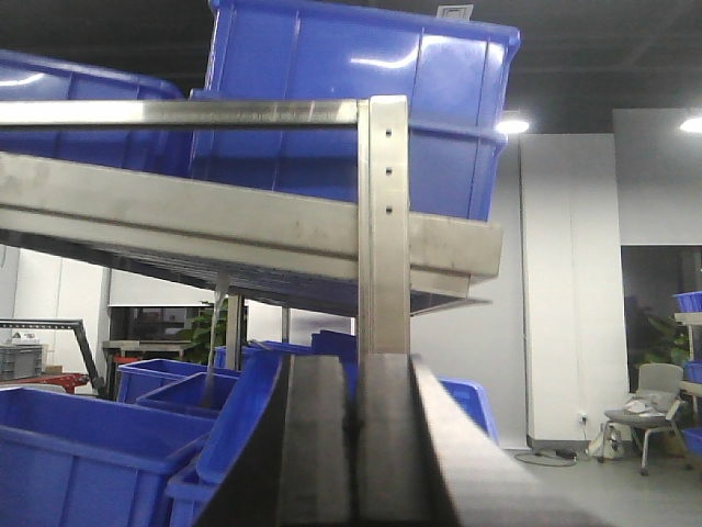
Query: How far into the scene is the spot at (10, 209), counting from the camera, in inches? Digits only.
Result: 29.2
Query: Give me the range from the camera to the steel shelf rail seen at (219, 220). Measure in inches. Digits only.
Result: 28.2
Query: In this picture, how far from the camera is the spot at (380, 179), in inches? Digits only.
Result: 26.8
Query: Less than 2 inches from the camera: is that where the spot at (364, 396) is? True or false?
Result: false
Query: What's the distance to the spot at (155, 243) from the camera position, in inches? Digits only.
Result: 29.0
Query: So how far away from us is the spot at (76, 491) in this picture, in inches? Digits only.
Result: 30.5
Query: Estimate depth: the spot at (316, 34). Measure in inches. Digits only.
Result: 31.0
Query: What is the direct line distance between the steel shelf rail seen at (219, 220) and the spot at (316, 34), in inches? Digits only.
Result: 12.1
